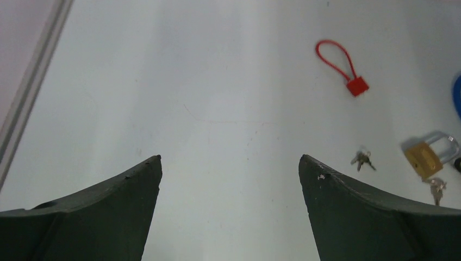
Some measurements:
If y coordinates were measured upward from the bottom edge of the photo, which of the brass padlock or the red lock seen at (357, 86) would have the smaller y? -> the brass padlock
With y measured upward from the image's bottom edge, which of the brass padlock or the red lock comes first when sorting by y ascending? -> the brass padlock
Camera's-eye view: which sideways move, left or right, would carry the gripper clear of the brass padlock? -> left
